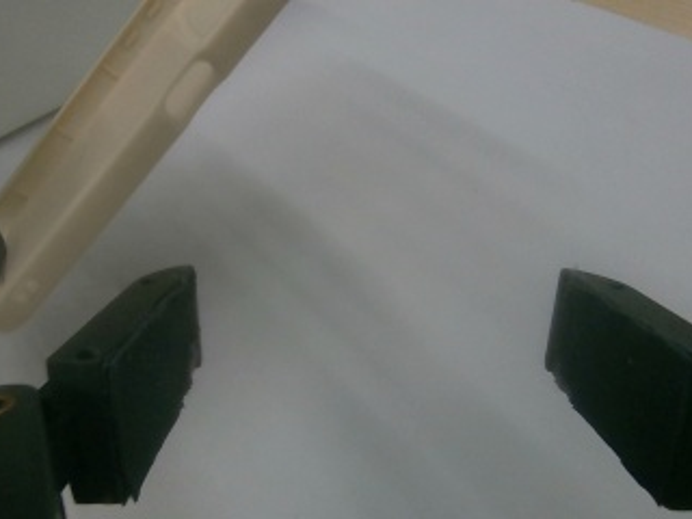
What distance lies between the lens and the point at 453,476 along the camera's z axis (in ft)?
0.544

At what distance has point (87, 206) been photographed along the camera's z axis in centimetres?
13.1

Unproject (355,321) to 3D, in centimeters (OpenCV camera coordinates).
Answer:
(0.4, 2.7, 20.3)

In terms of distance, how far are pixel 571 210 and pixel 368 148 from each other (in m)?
0.109

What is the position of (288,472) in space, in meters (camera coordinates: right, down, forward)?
(-0.021, 0.078, 0.170)

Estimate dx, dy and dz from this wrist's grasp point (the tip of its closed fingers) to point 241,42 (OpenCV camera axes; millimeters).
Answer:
(-34, -67, 17)

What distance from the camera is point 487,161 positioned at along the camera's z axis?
25.1 centimetres

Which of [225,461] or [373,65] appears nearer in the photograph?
[225,461]

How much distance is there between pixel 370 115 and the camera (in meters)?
0.279

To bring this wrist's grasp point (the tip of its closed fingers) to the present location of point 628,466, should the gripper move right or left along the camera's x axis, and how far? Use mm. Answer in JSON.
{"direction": "right", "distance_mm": 41}

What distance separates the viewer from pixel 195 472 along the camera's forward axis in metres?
0.172

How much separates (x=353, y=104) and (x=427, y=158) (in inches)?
2.49

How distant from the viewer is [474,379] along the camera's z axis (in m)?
0.185

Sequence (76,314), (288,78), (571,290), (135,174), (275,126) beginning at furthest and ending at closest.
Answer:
(288,78)
(275,126)
(76,314)
(135,174)
(571,290)

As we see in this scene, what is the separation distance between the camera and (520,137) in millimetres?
260

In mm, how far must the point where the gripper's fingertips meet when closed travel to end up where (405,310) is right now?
96

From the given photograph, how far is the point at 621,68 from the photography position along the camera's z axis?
28.8 centimetres

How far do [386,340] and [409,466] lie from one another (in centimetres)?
4.9

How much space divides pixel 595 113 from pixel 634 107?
0.022 metres

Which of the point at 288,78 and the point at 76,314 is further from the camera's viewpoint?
the point at 288,78

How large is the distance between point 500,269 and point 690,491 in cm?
14.8

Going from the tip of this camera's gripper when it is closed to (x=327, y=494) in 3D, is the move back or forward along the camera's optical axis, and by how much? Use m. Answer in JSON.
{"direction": "forward", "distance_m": 0.053}

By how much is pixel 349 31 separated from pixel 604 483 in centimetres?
30.8

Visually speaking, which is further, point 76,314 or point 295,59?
point 295,59

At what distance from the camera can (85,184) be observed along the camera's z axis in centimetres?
13.1

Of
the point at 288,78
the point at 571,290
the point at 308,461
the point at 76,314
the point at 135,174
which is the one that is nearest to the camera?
the point at 571,290

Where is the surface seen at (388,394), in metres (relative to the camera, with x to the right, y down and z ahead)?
(0.016, 0.053, 0.184)
